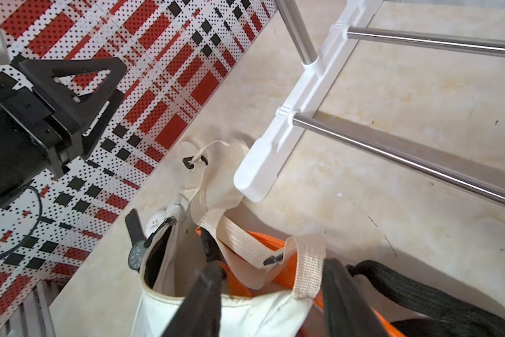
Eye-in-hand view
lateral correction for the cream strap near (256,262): left
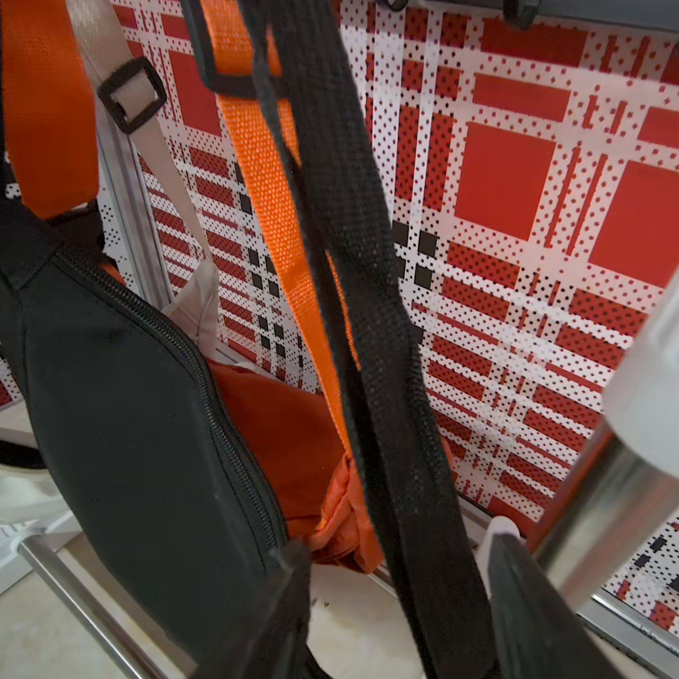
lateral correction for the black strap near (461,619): right
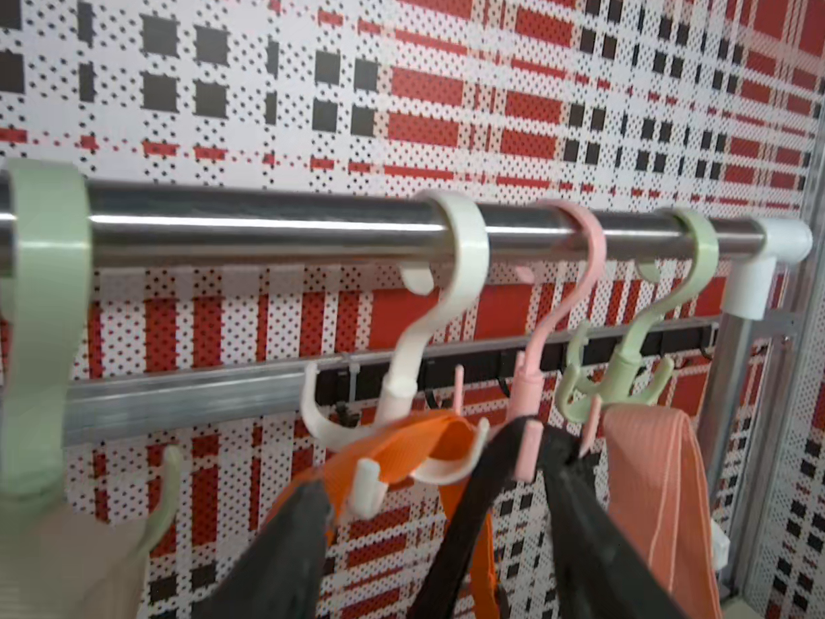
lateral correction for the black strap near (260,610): left
